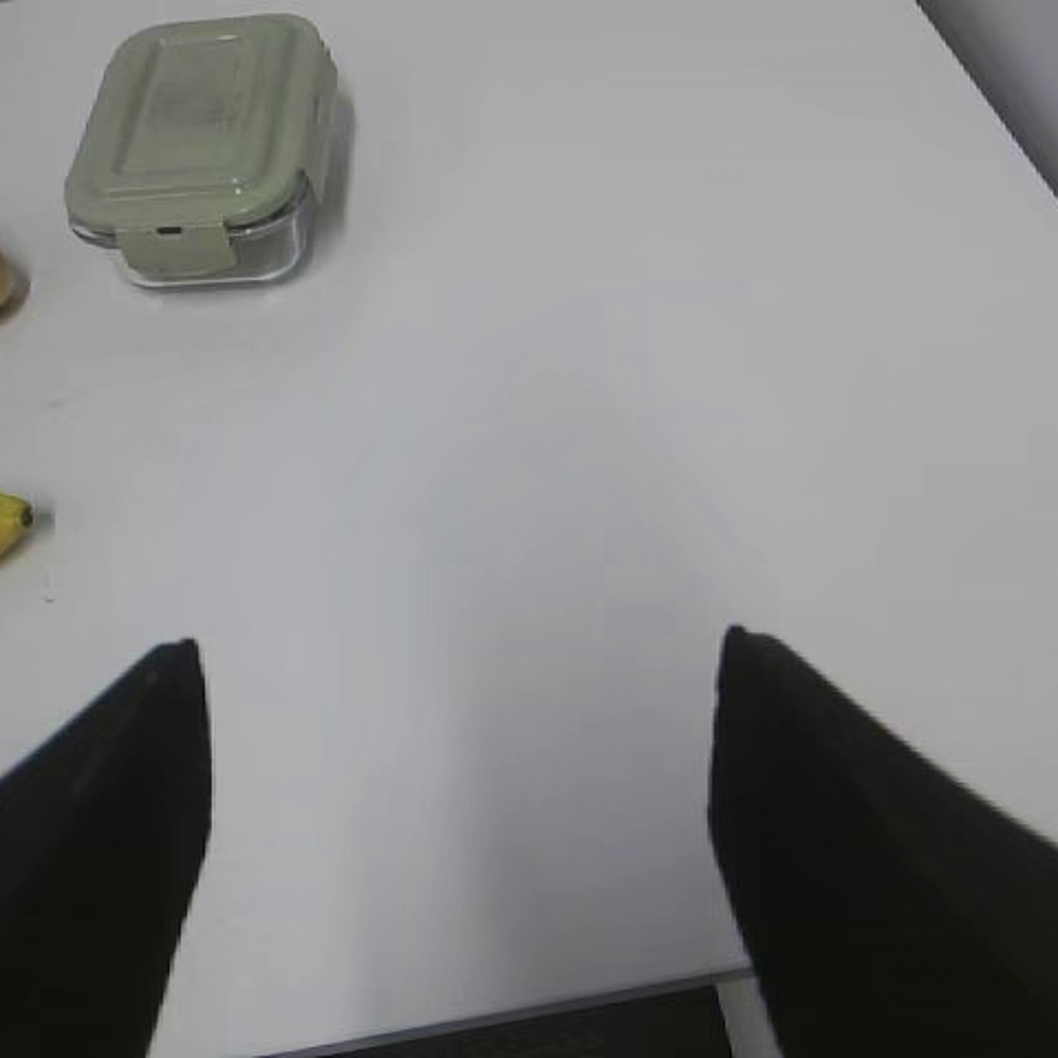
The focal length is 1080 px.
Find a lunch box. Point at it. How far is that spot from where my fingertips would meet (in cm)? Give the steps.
Where the fingertips would meet: at (457, 715), depth ≈ 12.1 cm
Lunch box: at (203, 146), depth ≈ 44.9 cm
Ahead = object depth − fingertip depth = 44.9 − 12.1 = 32.8 cm
Right of the fingertips ≈ -10.8 cm
Down from the fingertips ≈ -16.7 cm
Straight-line distance = √(ahead² + right² + down²) = √(32.8² + (-10.8)² + (-16.7)²) = 38.4 cm
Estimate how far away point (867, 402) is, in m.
0.409
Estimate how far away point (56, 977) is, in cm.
7.9
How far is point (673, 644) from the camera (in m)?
0.360
